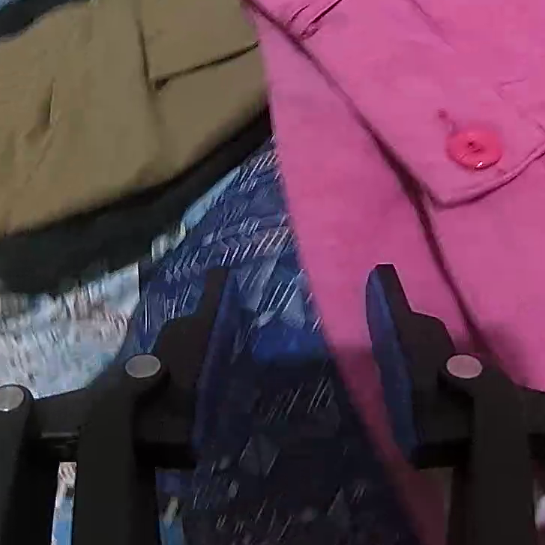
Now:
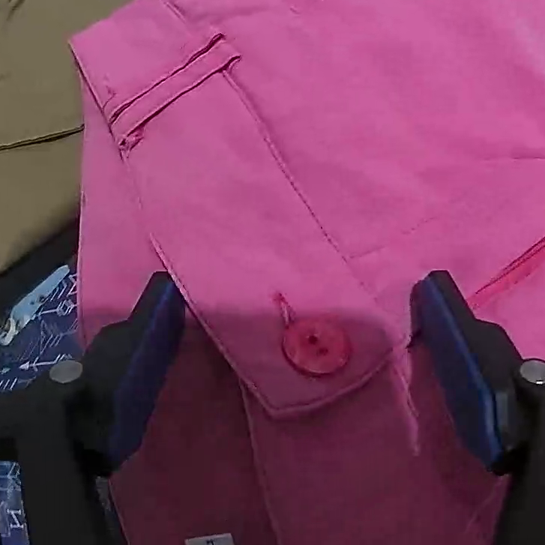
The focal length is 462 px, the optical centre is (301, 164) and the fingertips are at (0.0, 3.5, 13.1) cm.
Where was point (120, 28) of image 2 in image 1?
out of view
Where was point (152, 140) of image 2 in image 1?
[327, 28]
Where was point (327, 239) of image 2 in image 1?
[476, 74]
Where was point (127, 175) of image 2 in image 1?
[307, 58]
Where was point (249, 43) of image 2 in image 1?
out of view
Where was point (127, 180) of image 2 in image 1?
[308, 61]
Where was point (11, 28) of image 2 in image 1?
out of view
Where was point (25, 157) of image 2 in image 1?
[197, 80]
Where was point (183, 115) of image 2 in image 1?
[349, 9]
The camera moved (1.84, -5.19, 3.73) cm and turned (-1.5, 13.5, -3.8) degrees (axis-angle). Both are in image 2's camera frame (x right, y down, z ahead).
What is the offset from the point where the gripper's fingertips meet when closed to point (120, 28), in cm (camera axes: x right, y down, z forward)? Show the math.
Same point in image 1: out of view, so can't triangulate
Estimated depth: about 16.1 cm
Right of the camera: about -6.9 cm
Down from the camera: about -5.2 cm
Offset = (right, down, depth) - fingertips = (-6.9, -5.2, 16.1) - (0.0, 3.5, 13.1) = (-6.9, -8.7, 3.0) cm
Between the fingers? no
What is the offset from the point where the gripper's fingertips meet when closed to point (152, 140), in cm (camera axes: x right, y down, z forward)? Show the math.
Same point in image 1: (327, 28)
Lens distortion: small
Corrected for the turn = (327, 28) rotated by (1.5, -13.5, 3.8) degrees = (227, 11)
Disparity in y = 11 - 140 = -129 px
Pixels from centre = 11 - 164 = -153 px
Depth = (focal length * move down - pixels from centre * move ahead) / disparity = (462 * (-5.19) - (-153) * 3.73) / (-129) = (-2397.78 - (-570.69)) / (-129) = -1827.09 / (-129) = 14.2 cm
Right of the camera: about -4.8 cm
Down from the camera: about -0.8 cm
Offset = (right, down, depth) - fingertips = (-4.8, -0.8, 14.2) - (0.0, 3.5, 13.1) = (-4.8, -4.3, 1.1) cm
Between the fingers? no
